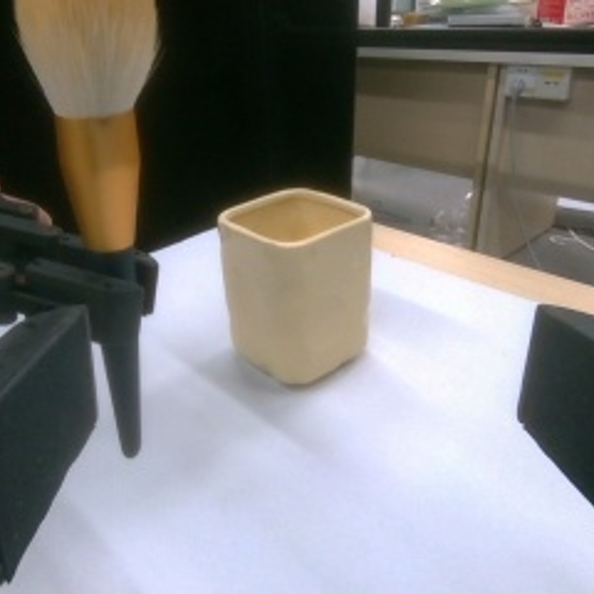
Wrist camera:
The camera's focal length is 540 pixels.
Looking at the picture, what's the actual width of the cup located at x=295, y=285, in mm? roughly 95 millimetres
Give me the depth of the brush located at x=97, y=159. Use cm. roughly 16.2 centimetres
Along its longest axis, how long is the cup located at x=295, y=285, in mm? roughly 141 millimetres
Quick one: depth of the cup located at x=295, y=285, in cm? roughly 32.3 centimetres
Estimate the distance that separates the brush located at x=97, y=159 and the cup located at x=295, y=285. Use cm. roughly 18.0 centimetres
